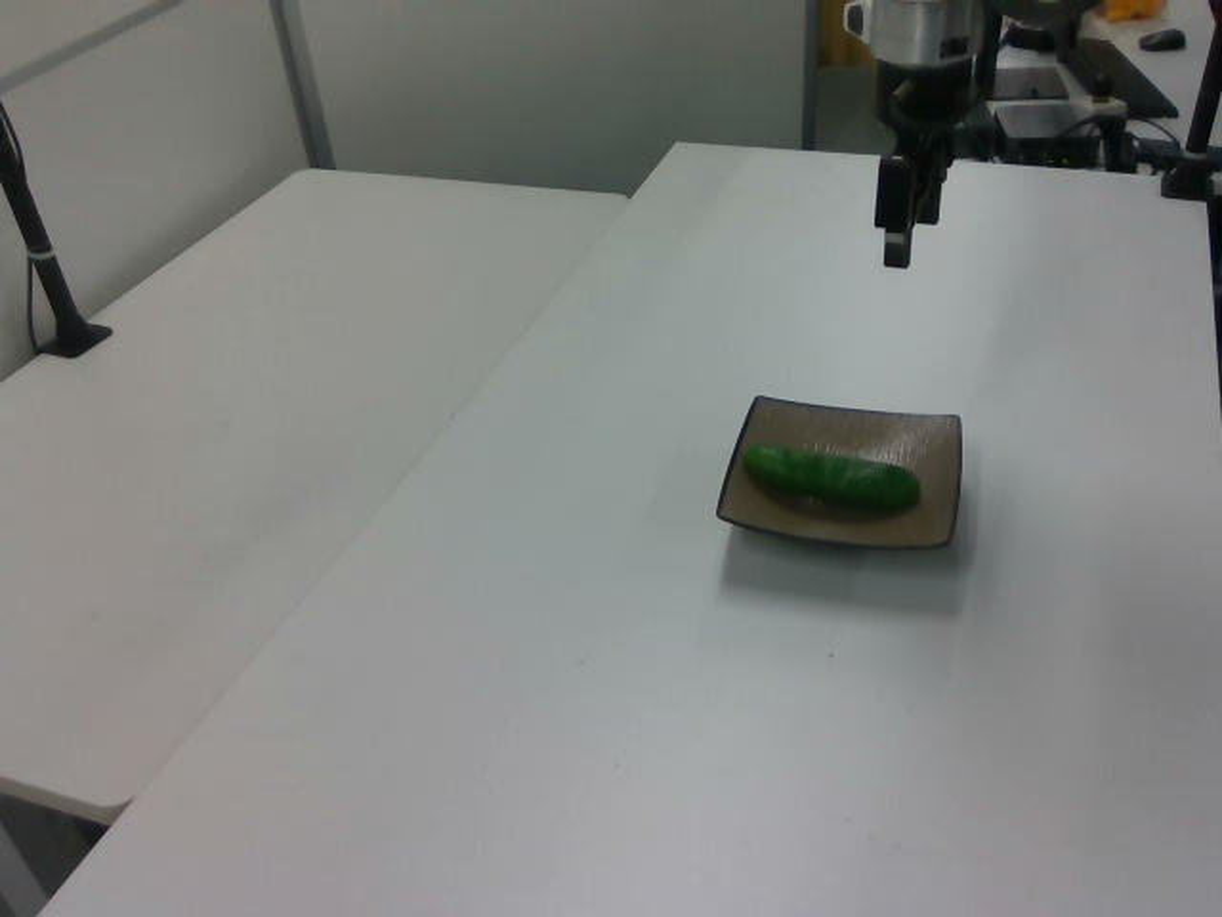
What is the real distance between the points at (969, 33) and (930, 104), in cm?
5.9
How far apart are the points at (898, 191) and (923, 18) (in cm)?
13.2
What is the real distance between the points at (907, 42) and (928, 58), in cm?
2.0
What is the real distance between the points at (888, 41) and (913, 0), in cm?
3.7
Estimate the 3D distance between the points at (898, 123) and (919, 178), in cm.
5.2
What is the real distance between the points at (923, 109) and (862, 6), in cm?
10.3
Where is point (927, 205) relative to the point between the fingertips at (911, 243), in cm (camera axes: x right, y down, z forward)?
1.9, -3.8, 2.0
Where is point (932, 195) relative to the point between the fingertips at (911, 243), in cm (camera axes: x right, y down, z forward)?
2.2, -4.5, 1.2
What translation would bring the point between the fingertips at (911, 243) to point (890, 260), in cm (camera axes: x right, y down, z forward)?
-2.9, 2.3, -4.4
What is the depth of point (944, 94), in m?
0.926
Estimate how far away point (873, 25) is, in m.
0.923
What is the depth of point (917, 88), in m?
0.925
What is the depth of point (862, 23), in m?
0.959
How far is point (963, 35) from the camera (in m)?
0.895
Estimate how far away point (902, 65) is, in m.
0.926
